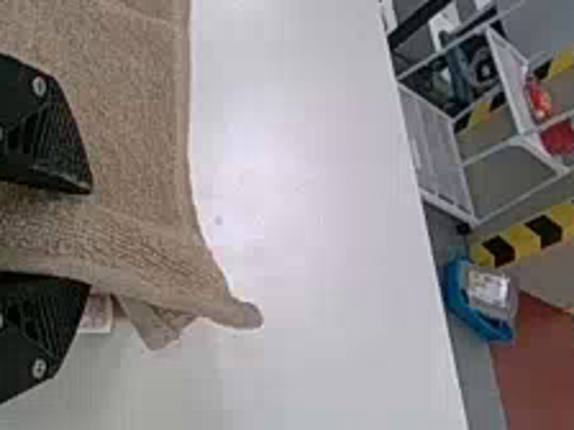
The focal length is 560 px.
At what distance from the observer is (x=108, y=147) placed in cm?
25.0

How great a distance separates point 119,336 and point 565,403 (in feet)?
8.051

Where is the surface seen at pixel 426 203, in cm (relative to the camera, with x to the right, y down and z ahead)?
(54.3, -4.5, 217.3)

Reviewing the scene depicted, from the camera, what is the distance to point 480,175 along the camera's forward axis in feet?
7.475

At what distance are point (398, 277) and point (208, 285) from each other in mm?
180

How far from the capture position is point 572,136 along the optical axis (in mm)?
1852

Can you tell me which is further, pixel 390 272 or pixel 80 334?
pixel 390 272

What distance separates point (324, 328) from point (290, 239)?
5.6 cm

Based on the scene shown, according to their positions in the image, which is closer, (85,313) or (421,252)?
(85,313)

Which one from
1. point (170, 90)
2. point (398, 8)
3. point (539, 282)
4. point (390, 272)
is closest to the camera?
point (170, 90)

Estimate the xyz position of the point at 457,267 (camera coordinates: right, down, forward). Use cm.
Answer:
(61.2, 18.9, 200.3)

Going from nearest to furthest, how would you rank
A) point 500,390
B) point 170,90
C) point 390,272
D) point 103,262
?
point 103,262, point 170,90, point 390,272, point 500,390

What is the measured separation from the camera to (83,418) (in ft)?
0.685

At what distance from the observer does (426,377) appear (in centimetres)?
35.3

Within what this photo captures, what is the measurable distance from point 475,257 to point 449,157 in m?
0.431

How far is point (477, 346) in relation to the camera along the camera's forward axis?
198.1 cm

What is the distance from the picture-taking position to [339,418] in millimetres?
292

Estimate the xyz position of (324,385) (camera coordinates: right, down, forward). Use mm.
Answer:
(20, 91, 297)

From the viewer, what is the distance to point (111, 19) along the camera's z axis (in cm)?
28.5

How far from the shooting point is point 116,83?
0.882 ft

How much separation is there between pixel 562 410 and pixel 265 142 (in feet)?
7.599

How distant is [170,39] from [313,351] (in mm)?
187

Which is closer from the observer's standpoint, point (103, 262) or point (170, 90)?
point (103, 262)
